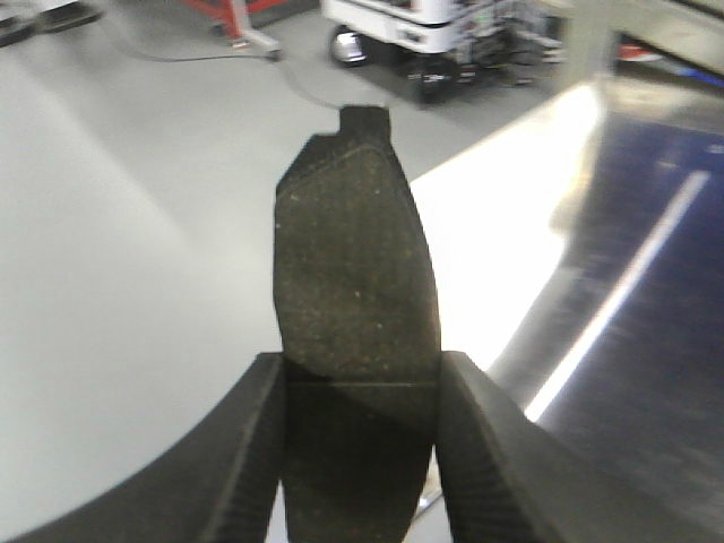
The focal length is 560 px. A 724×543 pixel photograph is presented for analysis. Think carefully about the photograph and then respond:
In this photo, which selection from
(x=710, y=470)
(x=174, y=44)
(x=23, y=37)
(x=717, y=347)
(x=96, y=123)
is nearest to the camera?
(x=710, y=470)

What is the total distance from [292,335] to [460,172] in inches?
17.72

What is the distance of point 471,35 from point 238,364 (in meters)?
1.549

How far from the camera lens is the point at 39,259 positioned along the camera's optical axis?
1732 millimetres

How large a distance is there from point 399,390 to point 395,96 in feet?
7.628

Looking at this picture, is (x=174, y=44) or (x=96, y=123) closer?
(x=96, y=123)

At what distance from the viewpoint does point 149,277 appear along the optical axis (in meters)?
1.638

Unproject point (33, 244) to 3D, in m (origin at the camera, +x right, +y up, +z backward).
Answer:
(-1.040, 0.026, -1.789)

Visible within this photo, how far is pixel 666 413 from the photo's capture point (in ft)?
1.103

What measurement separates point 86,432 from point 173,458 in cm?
139.5

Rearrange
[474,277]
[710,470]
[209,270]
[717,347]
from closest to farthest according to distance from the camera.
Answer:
[710,470] < [717,347] < [474,277] < [209,270]

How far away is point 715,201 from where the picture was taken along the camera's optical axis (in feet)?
1.544

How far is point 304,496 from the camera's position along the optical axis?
4.90 inches

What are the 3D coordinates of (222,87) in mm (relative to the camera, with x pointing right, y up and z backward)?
(-621, 745, -2520)

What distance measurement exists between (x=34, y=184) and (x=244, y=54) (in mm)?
1184

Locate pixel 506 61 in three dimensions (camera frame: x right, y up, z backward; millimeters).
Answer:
(609, 803, -2347)

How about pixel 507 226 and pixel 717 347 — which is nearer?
pixel 717 347

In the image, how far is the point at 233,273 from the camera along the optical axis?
1627 mm

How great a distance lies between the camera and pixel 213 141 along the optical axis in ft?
7.137

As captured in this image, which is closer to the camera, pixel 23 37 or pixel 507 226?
pixel 507 226

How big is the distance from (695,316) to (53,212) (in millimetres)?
1992

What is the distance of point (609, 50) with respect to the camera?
2.308 feet

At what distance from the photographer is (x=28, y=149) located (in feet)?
7.341
